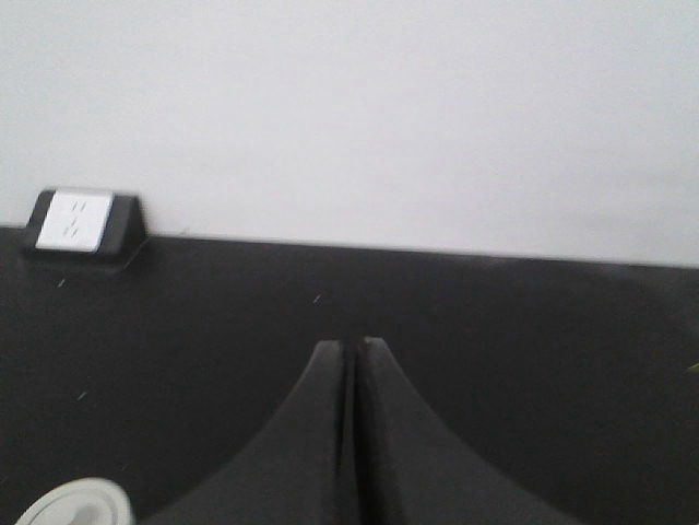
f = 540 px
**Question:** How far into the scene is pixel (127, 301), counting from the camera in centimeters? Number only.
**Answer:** 69.1

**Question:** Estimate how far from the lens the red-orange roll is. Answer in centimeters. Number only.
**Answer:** no red-orange roll in this image

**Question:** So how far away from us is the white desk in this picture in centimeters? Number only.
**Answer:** not in the image

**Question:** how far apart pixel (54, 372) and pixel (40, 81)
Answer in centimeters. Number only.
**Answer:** 39.4

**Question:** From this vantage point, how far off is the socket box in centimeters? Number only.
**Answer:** 79.0

